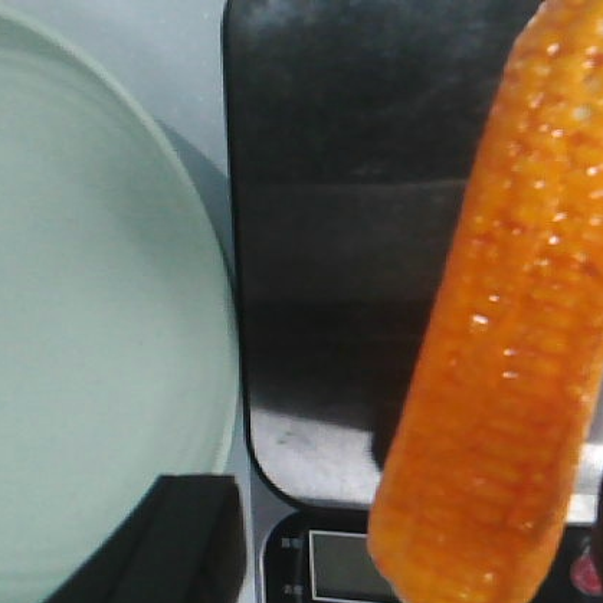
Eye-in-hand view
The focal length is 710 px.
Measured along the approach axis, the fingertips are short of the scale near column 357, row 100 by 3 in.
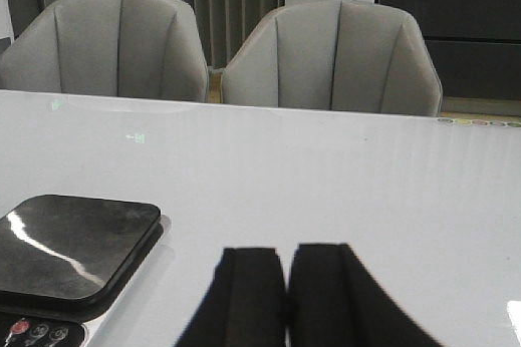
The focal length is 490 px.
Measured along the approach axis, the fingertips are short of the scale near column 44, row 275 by 9 in.
